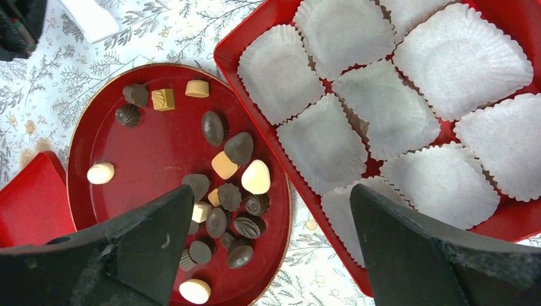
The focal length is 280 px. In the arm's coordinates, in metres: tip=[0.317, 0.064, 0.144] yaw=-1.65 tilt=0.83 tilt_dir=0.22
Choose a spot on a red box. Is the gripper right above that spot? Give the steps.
Red box: pixel (513, 224)
Spot straight below the gripper: (313, 163)
Gap right in the image ≈ 0.155 m
Gap up in the image ≈ -0.038 m
Image right, in the arm's axes = (cos(yaw), sin(yaw)) = (cos(-1.65), sin(-1.65)) = (-0.079, -0.997)
Image up, in the arm's axes = (-sin(yaw), cos(yaw)) = (0.997, -0.079)
Move = gap right × image right + gap up × image up = 0.155 × (-0.079, -0.997) + (-0.038) × (0.997, -0.079) = (-0.050, -0.152) m
New position = tip + move = (0.317, 0.064) + (-0.050, -0.152) = (0.267, -0.088) m
Distance to move = √((-0.050)² + (-0.152)²) = 0.160 m
Lined up (within 0.02 m)? 0.160 ≥ 0.02, so no
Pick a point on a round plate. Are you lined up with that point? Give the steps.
Round plate: pixel (158, 151)
Spot straight below the gripper: (313, 163)
Gap right in the image ≈ -0.191 m
Gap up in the image ≈ 0.008 m
Image right, in the arm's axes = (cos(yaw), sin(yaw)) = (cos(-1.65), sin(-1.65)) = (-0.079, -0.997)
Image up, in the arm's axes = (-sin(yaw), cos(yaw)) = (0.997, -0.079)
Move = gap right × image right + gap up × image up = -0.191 × (-0.079, -0.997) + 0.008 × (0.997, -0.079) = (0.023, 0.190) m
New position = tip + move = (0.317, 0.064) + (0.023, 0.190) = (0.340, 0.254) m
Distance to move = √(0.023² + 0.190²) = 0.191 m
Lined up (within 0.02 m)? 0.191 ≥ 0.02, so no
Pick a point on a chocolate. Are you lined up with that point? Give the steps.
Chocolate: pixel (239, 145)
Spot straight below the gripper: (313, 163)
Gap right in the image ≈ -0.074 m
Gap up in the image ≈ 0.018 m
Image right, in the arm's axes = (cos(yaw), sin(yaw)) = (cos(-1.65), sin(-1.65)) = (-0.079, -0.997)
Image up, in the arm's axes = (-sin(yaw), cos(yaw)) = (0.997, -0.079)
Move = gap right × image right + gap up × image up = -0.074 × (-0.079, -0.997) + 0.018 × (0.997, -0.079) = (0.024, 0.072) m
New position = tip + move = (0.317, 0.064) + (0.024, 0.072) = (0.341, 0.136) m
Distance to move = √(0.024² + 0.072²) = 0.076 m
Lined up (within 0.02 m)? 0.076 ≥ 0.02, so no
